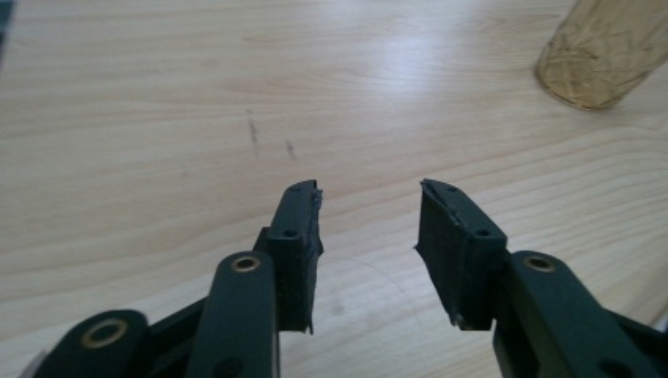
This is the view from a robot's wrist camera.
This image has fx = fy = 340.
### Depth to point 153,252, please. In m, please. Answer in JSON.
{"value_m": 0.170}

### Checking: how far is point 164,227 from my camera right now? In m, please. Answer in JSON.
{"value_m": 0.178}

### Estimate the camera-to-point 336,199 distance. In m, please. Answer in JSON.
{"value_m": 0.200}

